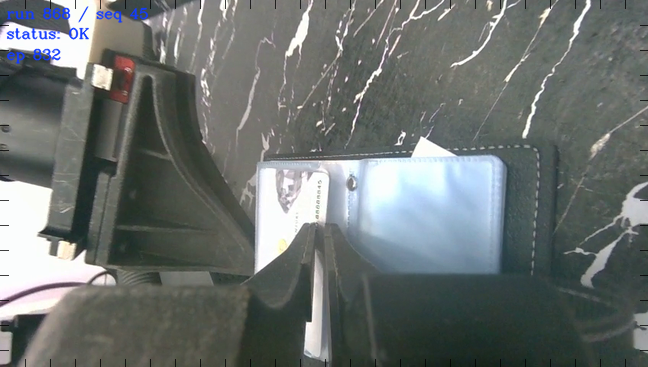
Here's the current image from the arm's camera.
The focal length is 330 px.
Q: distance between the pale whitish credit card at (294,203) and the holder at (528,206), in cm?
About 10.0 centimeters
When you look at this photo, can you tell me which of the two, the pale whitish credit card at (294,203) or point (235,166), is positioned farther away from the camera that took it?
Point (235,166)
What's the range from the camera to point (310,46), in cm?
About 18.7 centimeters
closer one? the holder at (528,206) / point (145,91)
The holder at (528,206)
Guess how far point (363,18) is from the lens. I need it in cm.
About 15.6 centimeters
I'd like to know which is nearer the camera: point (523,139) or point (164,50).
Point (523,139)
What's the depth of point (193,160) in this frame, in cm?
About 17.3 centimeters
